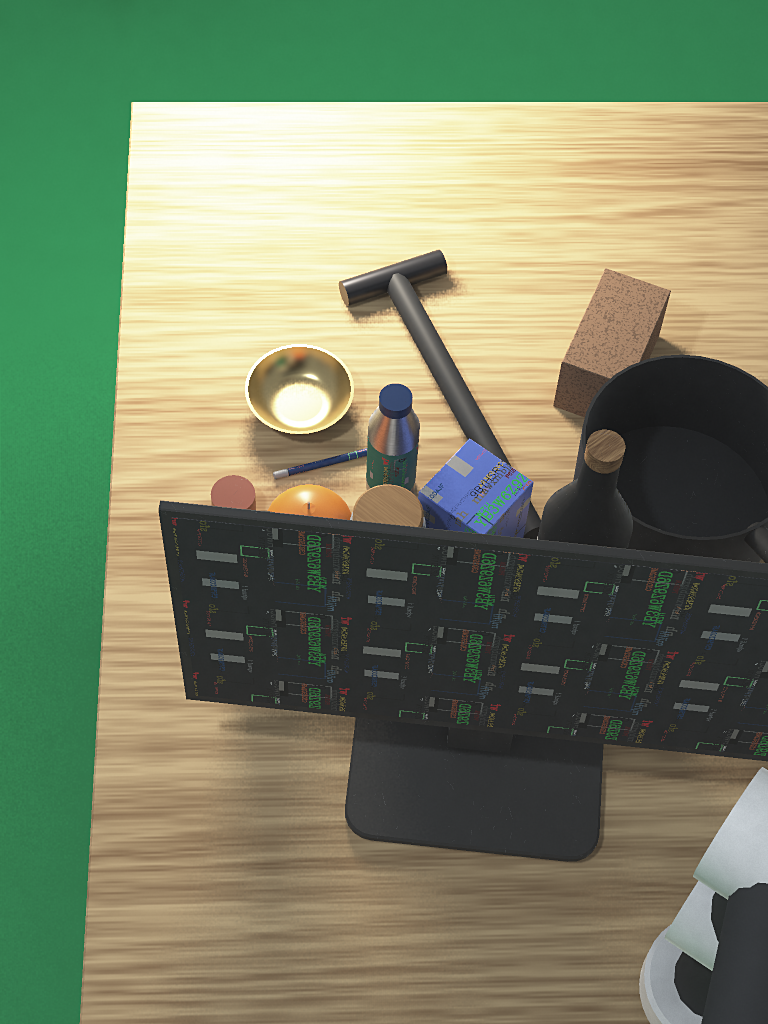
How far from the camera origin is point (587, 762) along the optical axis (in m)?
1.595

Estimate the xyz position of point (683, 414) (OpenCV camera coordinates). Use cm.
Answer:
(29.1, -9.5, 176.9)

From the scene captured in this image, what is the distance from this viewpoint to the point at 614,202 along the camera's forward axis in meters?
1.939

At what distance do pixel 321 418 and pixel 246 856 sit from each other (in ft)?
1.481

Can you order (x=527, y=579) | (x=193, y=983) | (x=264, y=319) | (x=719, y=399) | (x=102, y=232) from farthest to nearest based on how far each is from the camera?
(x=102, y=232), (x=264, y=319), (x=719, y=399), (x=193, y=983), (x=527, y=579)

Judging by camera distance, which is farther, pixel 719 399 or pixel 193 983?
pixel 719 399

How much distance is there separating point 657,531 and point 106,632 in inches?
19.88

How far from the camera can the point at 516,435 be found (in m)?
1.782

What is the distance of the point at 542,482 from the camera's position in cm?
175.5

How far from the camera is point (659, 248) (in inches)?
75.14

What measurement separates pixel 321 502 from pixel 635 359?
1.116 feet

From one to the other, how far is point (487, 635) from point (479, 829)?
0.807ft

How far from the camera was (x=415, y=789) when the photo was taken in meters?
1.577

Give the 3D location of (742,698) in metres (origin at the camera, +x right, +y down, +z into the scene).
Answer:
(0.283, 0.147, 1.436)

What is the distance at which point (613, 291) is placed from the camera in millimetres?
1782

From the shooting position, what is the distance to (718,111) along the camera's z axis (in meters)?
2.012

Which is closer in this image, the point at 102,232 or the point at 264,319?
the point at 264,319
